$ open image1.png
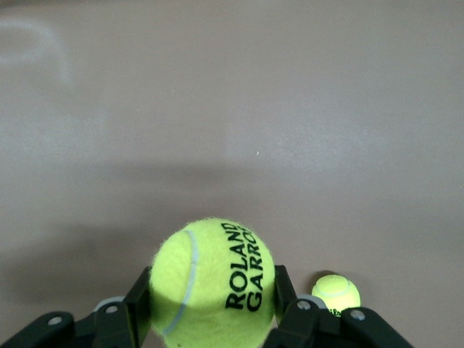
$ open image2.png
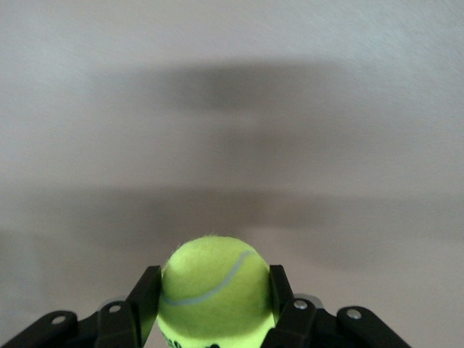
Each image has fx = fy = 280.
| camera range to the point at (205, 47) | 196 mm |
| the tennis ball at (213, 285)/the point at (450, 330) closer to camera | the tennis ball at (213, 285) |
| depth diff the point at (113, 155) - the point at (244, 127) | 34 mm |
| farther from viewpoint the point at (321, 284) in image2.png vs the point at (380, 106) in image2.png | the point at (321, 284) in image2.png |
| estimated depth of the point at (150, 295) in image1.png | 134 mm |
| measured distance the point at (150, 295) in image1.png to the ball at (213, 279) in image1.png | 39 mm |
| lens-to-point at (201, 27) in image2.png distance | 192 mm |
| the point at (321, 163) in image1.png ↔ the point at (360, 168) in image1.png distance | 59 mm |
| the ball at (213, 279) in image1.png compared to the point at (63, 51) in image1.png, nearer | the ball at (213, 279) in image1.png |
